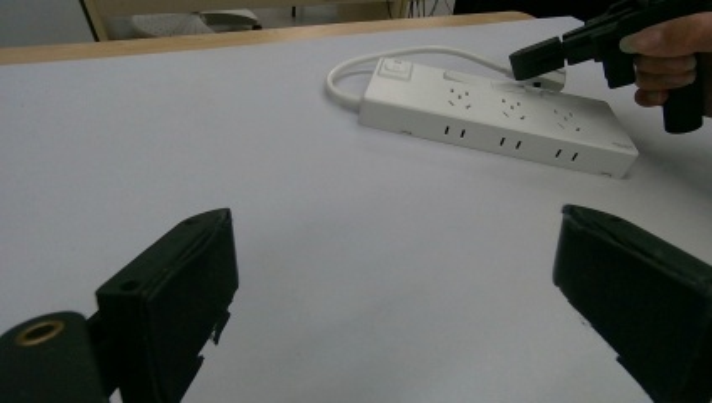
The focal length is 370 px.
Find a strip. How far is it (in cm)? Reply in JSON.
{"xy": [494, 115], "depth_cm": 29.1}
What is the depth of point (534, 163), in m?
0.291
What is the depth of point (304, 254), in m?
0.202
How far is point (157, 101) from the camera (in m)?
0.297
